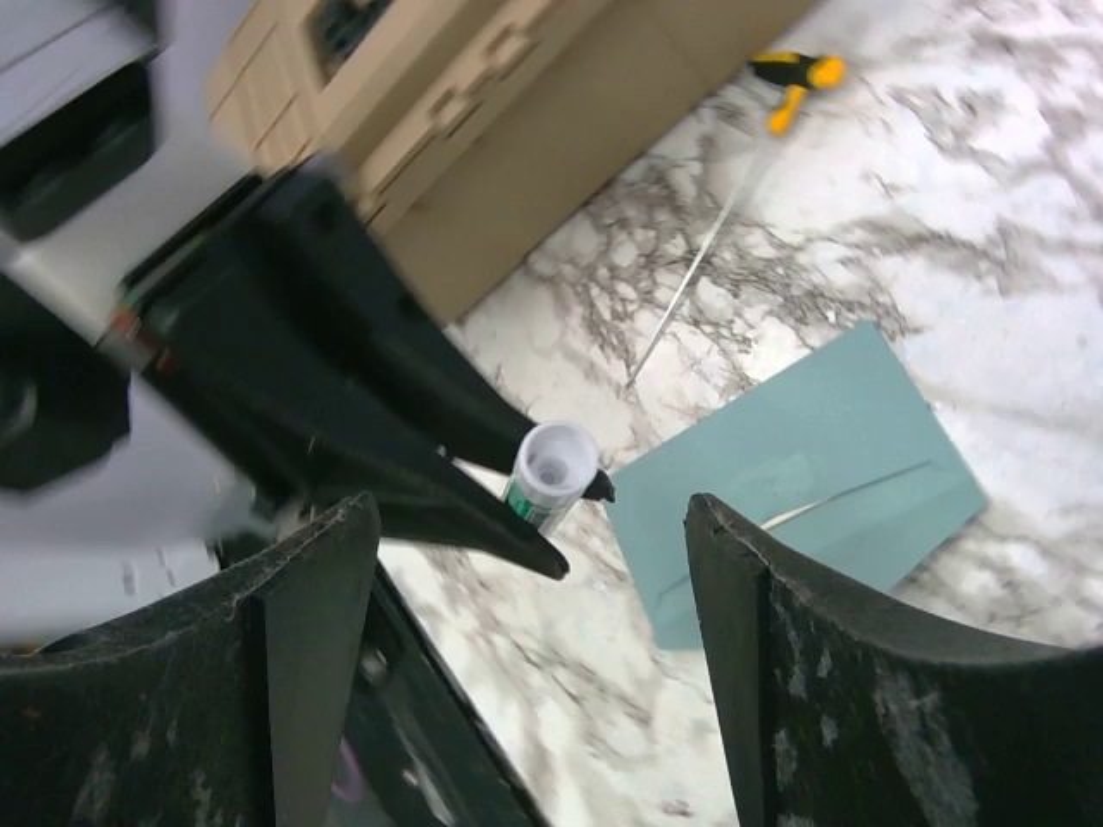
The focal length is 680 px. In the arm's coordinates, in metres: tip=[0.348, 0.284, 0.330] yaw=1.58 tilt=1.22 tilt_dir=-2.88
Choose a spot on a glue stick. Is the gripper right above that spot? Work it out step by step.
Glue stick: at (557, 457)
Spot straight below the gripper: (853, 566)
Gap right in the picture ≈ -0.005 m
Gap up in the picture ≈ 0.015 m
Picture right, in the arm's axes = (cos(yaw), sin(yaw)) = (cos(1.58), sin(1.58)) = (-0.009, 1.000)
Picture up, in the arm's axes = (-sin(yaw), cos(yaw)) = (-1.000, -0.009)
Move = gap right × picture right + gap up × picture up = -0.005 × (-0.009, 1.000) + 0.015 × (-1.000, -0.009) = (-0.015, -0.005) m
Goal = tip + move = (0.348, 0.284) + (-0.015, -0.005) = (0.333, 0.279) m
Length of the move = √((-0.015)² + (-0.005)²) = 0.016 m
Lined up (within 0.02 m)? 0.016 < 0.02, so yes
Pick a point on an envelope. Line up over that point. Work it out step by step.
Envelope: at (836, 440)
Spot straight below the gripper: (853, 566)
Gap right in the picture ≈ 0.000 m
Gap up in the picture ≈ 0.076 m
Picture right, in the arm's axes = (cos(yaw), sin(yaw)) = (cos(1.58), sin(1.58)) = (-0.009, 1.000)
Picture up, in the arm's axes = (-sin(yaw), cos(yaw)) = (-1.000, -0.009)
Move = gap right × picture right + gap up × picture up = 0.000 × (-0.009, 1.000) + 0.076 × (-1.000, -0.009) = (-0.076, -0.001) m
Goal = tip + move = (0.348, 0.284) + (-0.076, -0.001) = (0.272, 0.283) m
Length of the move = √((-0.076)² + (-0.001)²) = 0.076 m
Lined up before the move (within 0.02 m)? 0.076 ≥ 0.02, so no
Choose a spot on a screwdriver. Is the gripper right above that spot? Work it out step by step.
Screwdriver: at (802, 73)
Spot straight below the gripper: (853, 566)
Gap right in the picture ≈ 0.016 m (as if seen from straight overhead; perspective puts the point's pixel left of the landing spot)
Gap up in the picture ≈ 0.320 m
Picture right, in the arm's axes = (cos(yaw), sin(yaw)) = (cos(1.58), sin(1.58)) = (-0.009, 1.000)
Picture up, in the arm's axes = (-sin(yaw), cos(yaw)) = (-1.000, -0.009)
Move = gap right × picture right + gap up × picture up = 0.016 × (-0.009, 1.000) + 0.320 × (-1.000, -0.009) = (-0.320, 0.013) m
Goal = tip + move = (0.348, 0.284) + (-0.320, 0.013) = (0.028, 0.297) m
Length of the move = √((-0.320)² + 0.013²) = 0.320 m
Lined up (within 0.02 m)? 0.320 ≥ 0.02, so no
